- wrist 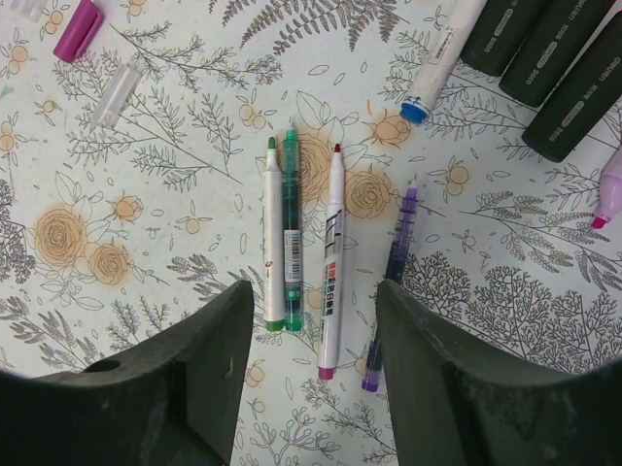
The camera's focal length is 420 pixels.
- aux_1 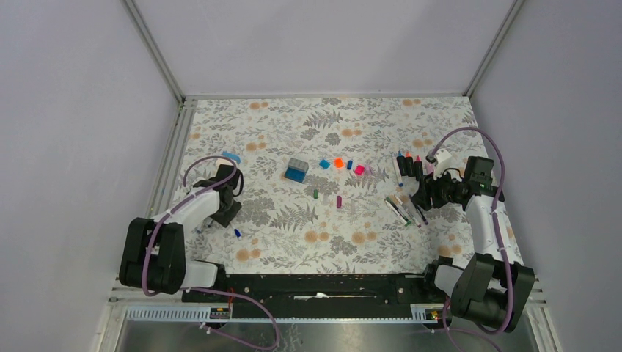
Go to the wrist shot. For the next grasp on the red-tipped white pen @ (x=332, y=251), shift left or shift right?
right
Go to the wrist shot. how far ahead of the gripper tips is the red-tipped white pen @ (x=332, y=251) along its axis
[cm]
6.4 cm
